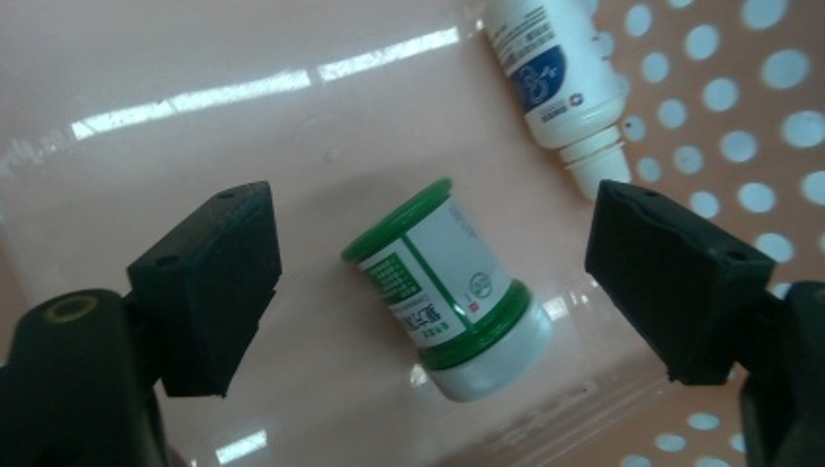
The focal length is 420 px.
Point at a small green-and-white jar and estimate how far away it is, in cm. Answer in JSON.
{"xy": [448, 292], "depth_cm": 11.0}
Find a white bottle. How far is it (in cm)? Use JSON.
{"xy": [545, 80], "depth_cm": 13.2}
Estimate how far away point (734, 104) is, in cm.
11.1
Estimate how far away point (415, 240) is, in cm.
10.9
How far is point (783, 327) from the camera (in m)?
0.06
